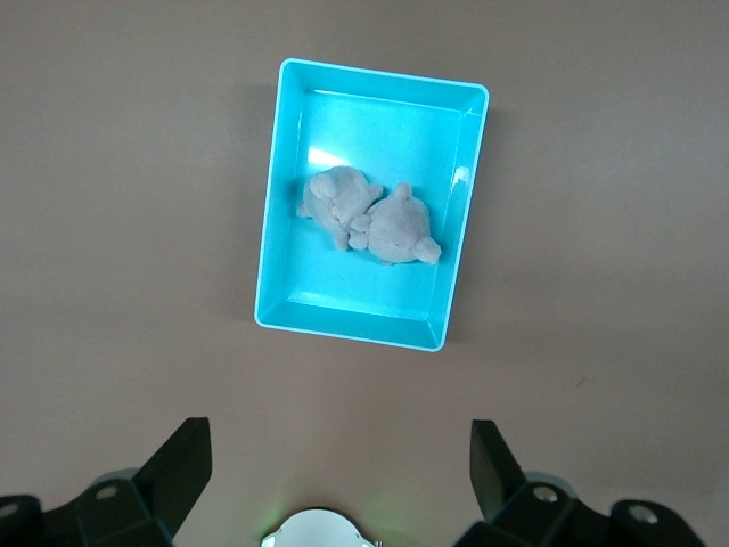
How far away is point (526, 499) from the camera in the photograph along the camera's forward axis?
0.341ft

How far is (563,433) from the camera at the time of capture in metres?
0.684

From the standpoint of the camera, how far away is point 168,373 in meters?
0.681

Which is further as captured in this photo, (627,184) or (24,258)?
(24,258)

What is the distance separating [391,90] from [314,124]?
0.386 feet

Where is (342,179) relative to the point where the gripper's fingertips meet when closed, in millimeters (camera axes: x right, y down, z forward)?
(-22, -187, 393)

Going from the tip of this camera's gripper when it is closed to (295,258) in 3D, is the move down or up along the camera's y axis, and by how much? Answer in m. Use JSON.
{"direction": "up", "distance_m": 0.092}

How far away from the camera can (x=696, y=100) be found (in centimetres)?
58.7

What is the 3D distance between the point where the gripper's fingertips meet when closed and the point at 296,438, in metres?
0.575

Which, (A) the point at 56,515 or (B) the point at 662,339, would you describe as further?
(B) the point at 662,339

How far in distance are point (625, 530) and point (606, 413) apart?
68.0cm

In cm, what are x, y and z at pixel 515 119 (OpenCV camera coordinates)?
(20.1, -21.7, 59.8)

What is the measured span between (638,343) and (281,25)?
679 mm

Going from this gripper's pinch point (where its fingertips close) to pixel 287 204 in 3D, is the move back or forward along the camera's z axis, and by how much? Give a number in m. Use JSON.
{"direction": "forward", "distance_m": 0.444}

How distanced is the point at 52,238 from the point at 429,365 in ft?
1.936

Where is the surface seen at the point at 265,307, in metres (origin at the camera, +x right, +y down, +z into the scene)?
(-0.133, 0.037, 0.576)

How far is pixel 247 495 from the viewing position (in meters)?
0.719

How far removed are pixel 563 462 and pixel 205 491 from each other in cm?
58.0

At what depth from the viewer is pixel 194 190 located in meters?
0.628

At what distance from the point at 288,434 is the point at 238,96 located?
50.8cm

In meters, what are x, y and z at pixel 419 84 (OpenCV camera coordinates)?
(0.061, -0.228, 0.518)

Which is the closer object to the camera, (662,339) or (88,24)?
(88,24)

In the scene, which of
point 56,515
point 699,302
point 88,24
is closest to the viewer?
point 56,515

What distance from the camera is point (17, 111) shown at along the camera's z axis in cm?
61.2

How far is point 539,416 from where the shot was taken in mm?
680

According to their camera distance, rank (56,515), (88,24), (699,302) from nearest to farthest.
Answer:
(56,515)
(88,24)
(699,302)

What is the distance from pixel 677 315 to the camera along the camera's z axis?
2.110 feet
